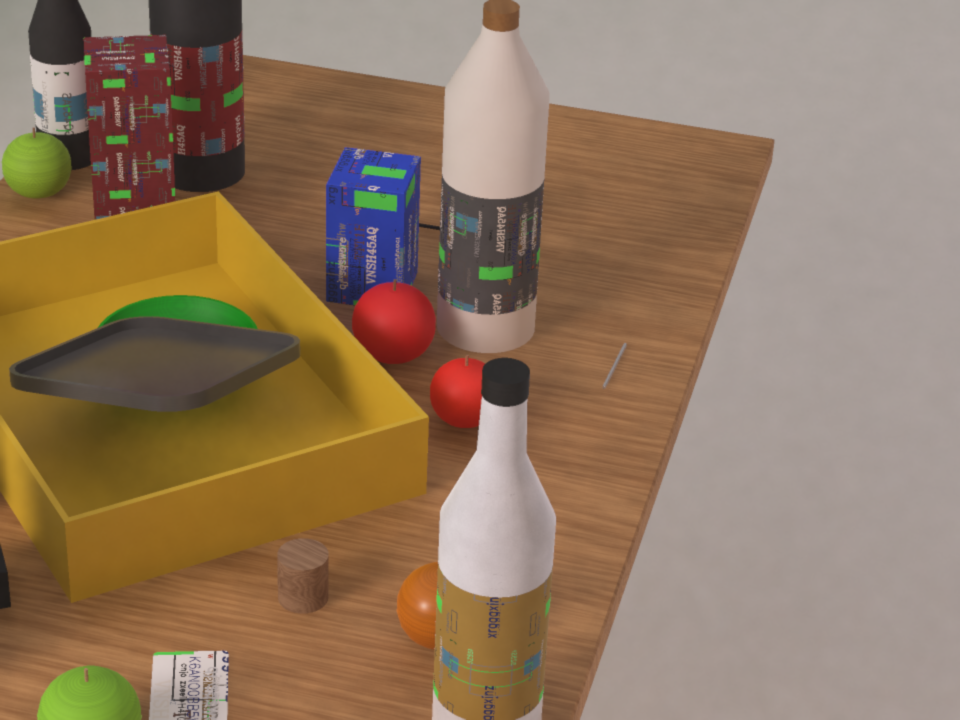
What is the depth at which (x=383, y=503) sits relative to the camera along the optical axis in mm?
1752

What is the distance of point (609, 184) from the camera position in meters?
2.211

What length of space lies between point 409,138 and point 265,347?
1.654 feet

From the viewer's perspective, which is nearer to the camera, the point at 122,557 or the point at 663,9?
the point at 122,557

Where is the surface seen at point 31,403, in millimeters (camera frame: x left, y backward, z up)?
(375, -1848, -36)

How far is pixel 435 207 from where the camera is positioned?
215.8cm

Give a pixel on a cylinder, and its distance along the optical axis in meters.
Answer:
(303, 575), 1.621 meters

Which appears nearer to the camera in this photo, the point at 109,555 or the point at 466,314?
the point at 109,555

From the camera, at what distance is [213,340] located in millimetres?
1857

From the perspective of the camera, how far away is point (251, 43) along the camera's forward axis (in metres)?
4.212

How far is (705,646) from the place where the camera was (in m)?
2.802

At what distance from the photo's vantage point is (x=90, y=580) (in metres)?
1.639

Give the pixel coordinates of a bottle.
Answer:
(492, 190)

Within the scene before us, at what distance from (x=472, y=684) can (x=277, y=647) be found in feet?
0.639

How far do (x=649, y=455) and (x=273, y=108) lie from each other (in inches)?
27.48

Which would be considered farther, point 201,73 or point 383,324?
point 201,73

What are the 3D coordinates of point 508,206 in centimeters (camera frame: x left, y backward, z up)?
(-2.4, -186.6, 13.0)

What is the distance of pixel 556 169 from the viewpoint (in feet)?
7.325

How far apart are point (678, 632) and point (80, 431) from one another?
3.927 feet
